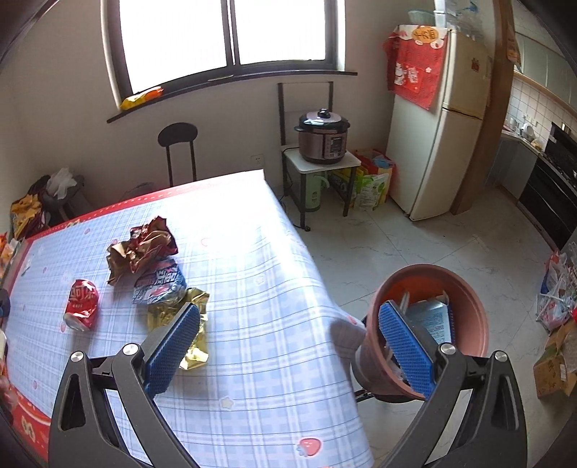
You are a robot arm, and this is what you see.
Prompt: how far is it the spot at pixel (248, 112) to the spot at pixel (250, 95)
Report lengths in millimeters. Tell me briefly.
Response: Straight-line distance, the spot at pixel (248, 112) to the spot at pixel (250, 95): 115 millimeters.

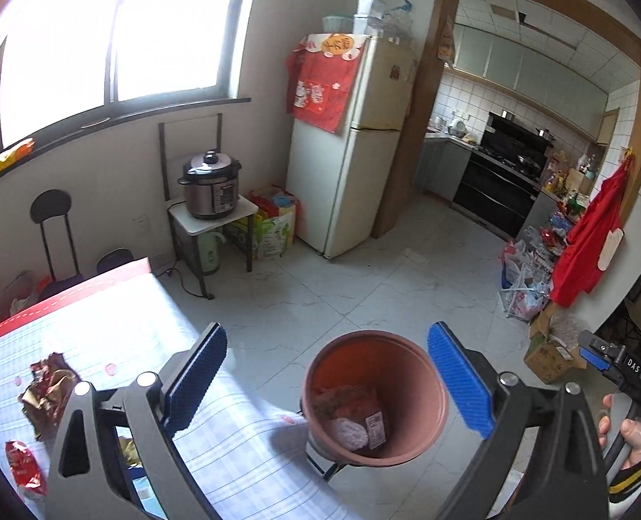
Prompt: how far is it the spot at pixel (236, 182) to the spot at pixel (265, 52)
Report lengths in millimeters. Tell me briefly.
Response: Straight-line distance, the spot at pixel (236, 182) to the spot at pixel (265, 52): 835 millimeters.

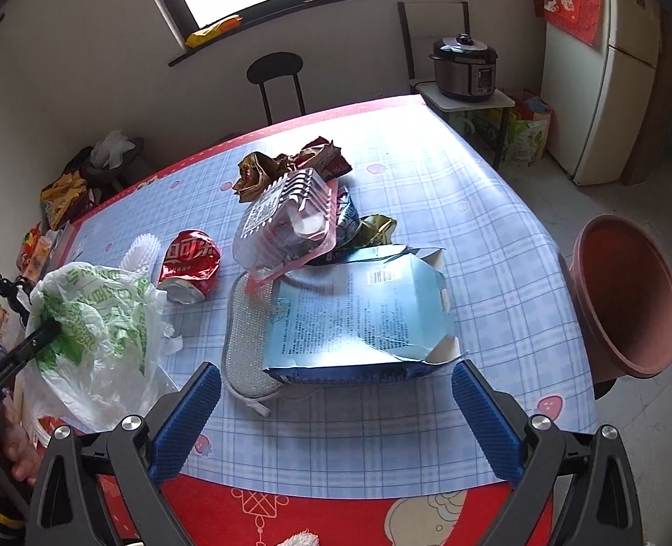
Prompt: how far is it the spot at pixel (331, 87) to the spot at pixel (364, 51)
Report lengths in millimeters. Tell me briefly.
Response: Straight-line distance, the spot at pixel (331, 87) to the spot at pixel (364, 51): 257 millimeters.

